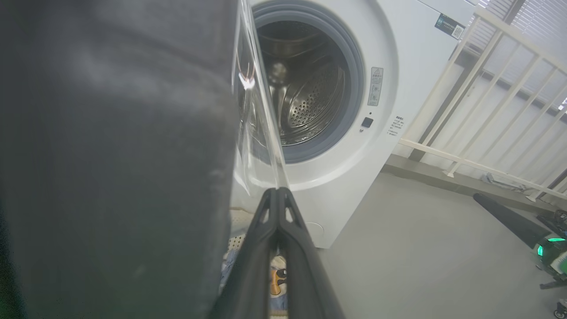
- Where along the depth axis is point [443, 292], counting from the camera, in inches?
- ~27.8 inches.
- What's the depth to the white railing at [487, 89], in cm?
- ~115.6 centimeters.
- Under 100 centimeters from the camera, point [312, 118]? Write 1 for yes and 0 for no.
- 1
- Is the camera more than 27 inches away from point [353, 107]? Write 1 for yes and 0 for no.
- 0
